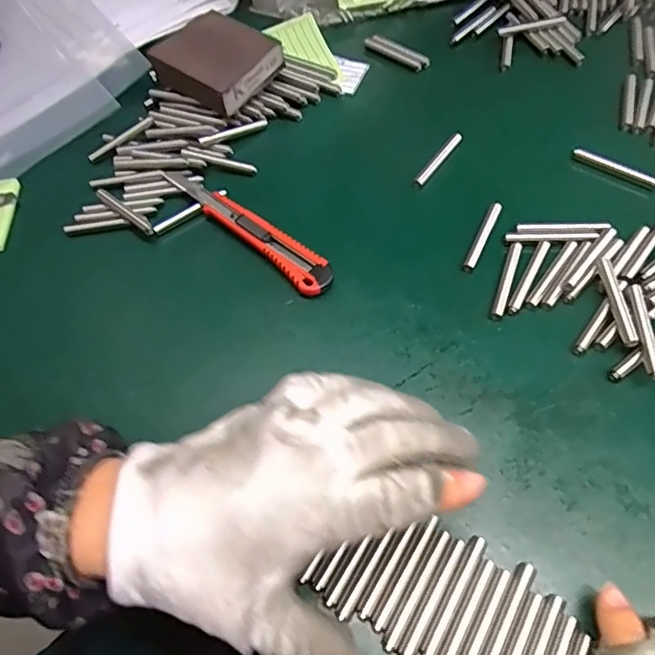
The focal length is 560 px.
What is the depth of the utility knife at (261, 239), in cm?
38.8
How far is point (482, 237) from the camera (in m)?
0.365
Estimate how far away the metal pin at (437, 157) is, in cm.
40.6
